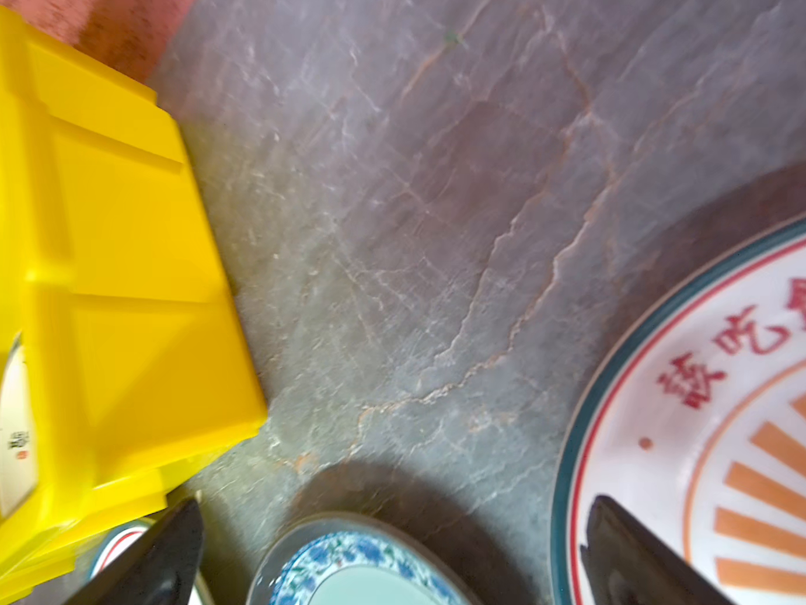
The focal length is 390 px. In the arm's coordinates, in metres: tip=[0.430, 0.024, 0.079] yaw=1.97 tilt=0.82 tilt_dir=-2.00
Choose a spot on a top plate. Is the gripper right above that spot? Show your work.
Top plate: pixel (763, 427)
Going straight down, the gripper lands at: (484, 459)
Error right in the picture ≈ 0.076 m
Error up in the picture ≈ 0.019 m
Picture right, in the arm's axes = (cos(yaw), sin(yaw)) = (cos(1.97), sin(1.97)) = (-0.389, 0.921)
Picture up, in the arm's axes = (-sin(yaw), cos(yaw)) = (-0.921, -0.389)
Move = error right · picture right + error up · picture up = 0.076 · (-0.389, 0.921) + 0.019 · (-0.921, -0.389) = (-0.047, 0.063) m
New position = tip + move = (0.430, 0.024) + (-0.047, 0.063) = (0.383, 0.087) m
Length of the move = √((-0.047)² + 0.063²) = 0.079 m
Lined up (within 0.02 m)? 0.079 ≥ 0.02, so no
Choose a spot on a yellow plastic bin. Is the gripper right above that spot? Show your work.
Yellow plastic bin: pixel (62, 247)
Going straight down, the gripper lands at: (484, 459)
Error right in the picture ≈ -0.128 m
Error up in the picture ≈ 0.076 m
Picture right, in the arm's axes = (cos(yaw), sin(yaw)) = (cos(1.97), sin(1.97)) = (-0.389, 0.921)
Picture up, in the arm's axes = (-sin(yaw), cos(yaw)) = (-0.921, -0.389)
Move = error right · picture right + error up · picture up = -0.128 · (-0.389, 0.921) + 0.076 · (-0.921, -0.389) = (-0.020, -0.147) m
New position = tip + move = (0.430, 0.024) + (-0.020, -0.147) = (0.410, -0.123) m
Length of the move = √((-0.020)² + (-0.147)²) = 0.148 m
Lined up (within 0.02 m)? 0.148 ≥ 0.02, so no
